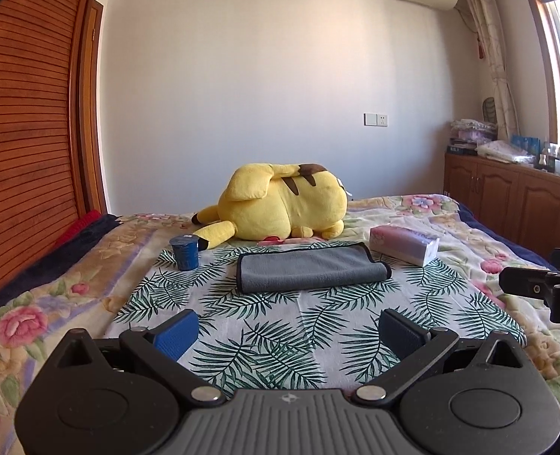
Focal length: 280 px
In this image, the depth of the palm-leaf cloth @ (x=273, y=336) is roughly 14.4 inches.
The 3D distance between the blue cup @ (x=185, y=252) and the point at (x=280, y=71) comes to 57.5 inches.
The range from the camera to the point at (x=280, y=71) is 61.9 inches.
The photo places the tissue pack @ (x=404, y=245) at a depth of 22.5 inches.
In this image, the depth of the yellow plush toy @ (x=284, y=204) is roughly 31.0 inches.
